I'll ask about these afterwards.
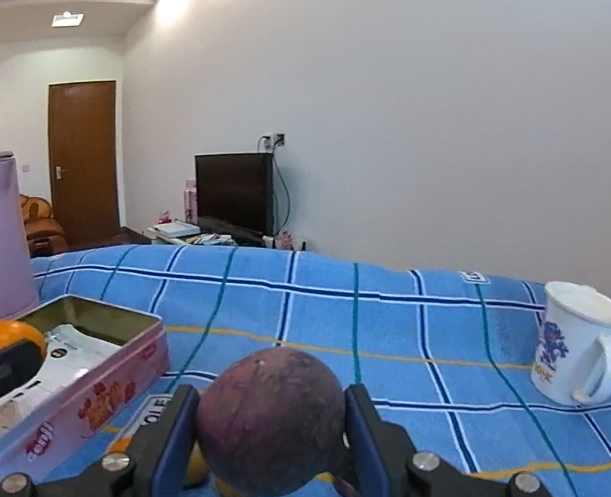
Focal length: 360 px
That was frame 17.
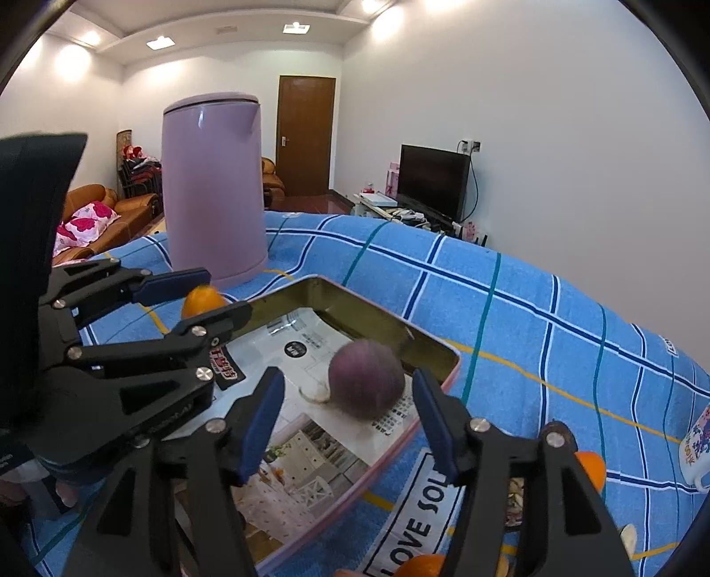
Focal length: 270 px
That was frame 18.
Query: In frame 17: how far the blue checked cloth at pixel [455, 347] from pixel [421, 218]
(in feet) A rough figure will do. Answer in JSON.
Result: {"value_ft": 4}
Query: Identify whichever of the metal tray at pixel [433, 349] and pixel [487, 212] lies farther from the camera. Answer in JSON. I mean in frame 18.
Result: {"value": "pixel [487, 212]"}
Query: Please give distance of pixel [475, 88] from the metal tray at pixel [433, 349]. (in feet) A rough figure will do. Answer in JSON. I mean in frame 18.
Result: {"value_ft": 6}
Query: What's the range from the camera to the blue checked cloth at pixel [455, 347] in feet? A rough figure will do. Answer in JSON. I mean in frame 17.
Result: {"value_ft": 1}
